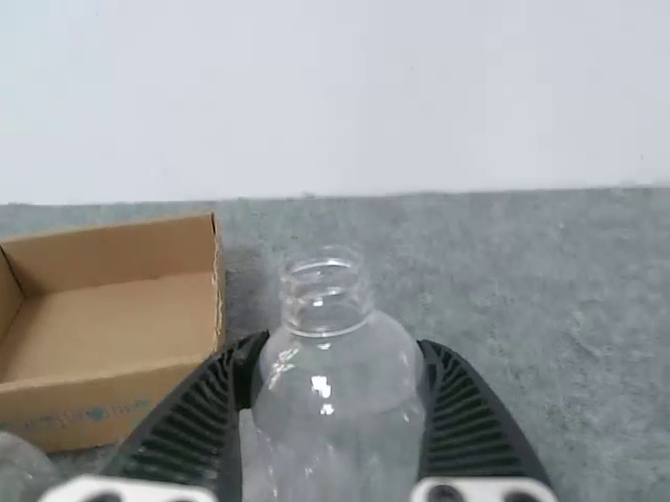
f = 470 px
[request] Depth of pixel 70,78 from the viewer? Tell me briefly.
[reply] The distance from the camera to pixel 70,78 is 42.3 centimeters.
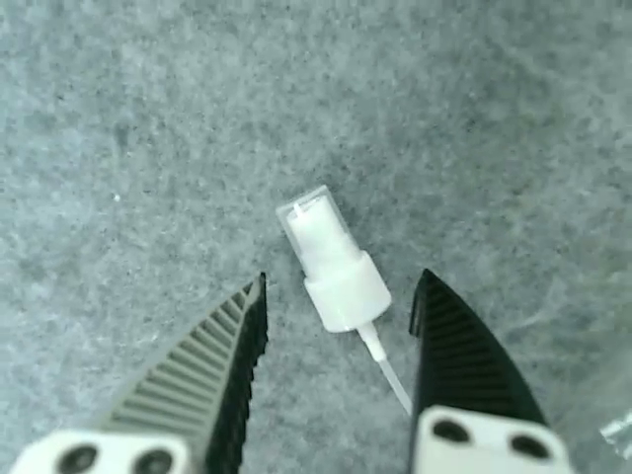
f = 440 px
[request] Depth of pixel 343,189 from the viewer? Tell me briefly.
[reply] The distance from the camera to pixel 343,189 is 14.3 centimeters.
